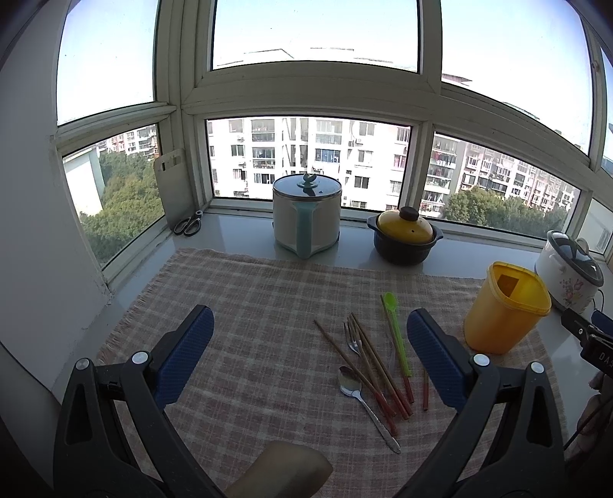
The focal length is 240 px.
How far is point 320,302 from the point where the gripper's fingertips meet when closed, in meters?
0.327

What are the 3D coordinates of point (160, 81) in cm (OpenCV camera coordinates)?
(-43.9, -47.9, 47.7)

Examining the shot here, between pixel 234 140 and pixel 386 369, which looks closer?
pixel 386 369

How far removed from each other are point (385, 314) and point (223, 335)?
30.1 centimetres

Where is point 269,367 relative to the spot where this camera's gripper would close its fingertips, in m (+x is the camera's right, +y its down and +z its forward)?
(-0.059, 0.160, 0.196)

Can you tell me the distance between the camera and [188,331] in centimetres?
8.4

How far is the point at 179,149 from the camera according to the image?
2.022 ft

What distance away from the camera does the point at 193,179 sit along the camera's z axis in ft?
2.276

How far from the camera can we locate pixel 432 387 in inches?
11.20

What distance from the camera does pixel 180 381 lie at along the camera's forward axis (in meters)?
0.072

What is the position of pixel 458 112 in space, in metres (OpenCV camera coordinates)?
(0.394, -0.339, 0.455)

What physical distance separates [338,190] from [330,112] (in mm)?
225

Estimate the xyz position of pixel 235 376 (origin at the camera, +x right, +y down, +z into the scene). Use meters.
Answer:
(-0.110, 0.206, 0.308)

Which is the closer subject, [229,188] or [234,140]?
[234,140]

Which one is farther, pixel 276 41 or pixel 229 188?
pixel 229 188

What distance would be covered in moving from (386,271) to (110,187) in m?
0.725

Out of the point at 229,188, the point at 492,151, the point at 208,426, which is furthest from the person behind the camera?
the point at 229,188

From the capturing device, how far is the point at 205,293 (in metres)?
0.451

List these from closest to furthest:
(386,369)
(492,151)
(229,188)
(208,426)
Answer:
(208,426) < (386,369) < (492,151) < (229,188)

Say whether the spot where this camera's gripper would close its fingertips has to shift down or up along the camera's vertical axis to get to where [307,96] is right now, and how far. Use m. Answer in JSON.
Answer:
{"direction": "up", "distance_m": 0.407}

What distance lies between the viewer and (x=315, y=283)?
1.609 feet

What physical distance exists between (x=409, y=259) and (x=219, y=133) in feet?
2.204

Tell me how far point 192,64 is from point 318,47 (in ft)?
1.201

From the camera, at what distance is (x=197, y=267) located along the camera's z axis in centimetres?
51.8

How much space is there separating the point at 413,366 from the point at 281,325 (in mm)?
241

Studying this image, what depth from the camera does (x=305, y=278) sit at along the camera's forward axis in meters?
0.502

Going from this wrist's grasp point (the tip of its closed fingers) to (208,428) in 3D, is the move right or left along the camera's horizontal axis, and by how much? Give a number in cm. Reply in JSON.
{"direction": "left", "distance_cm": 13.7}
